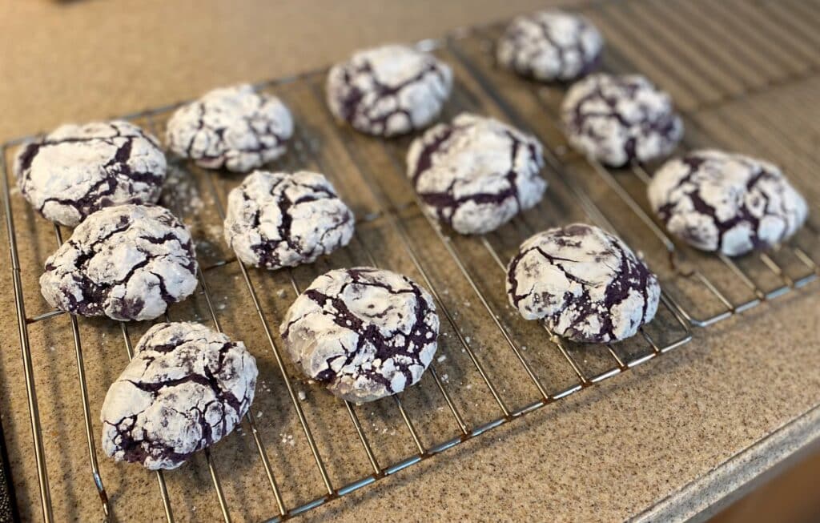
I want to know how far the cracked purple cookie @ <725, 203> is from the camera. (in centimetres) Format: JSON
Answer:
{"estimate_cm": 33.3}
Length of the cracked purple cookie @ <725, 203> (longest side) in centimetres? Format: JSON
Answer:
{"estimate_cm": 6.3}
